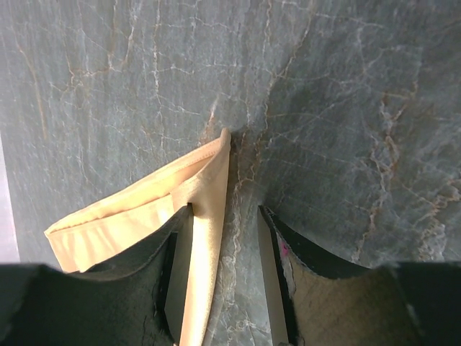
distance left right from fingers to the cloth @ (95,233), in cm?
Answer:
left: 15.2 centimetres
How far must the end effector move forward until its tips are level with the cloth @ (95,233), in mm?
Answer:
~77 millimetres
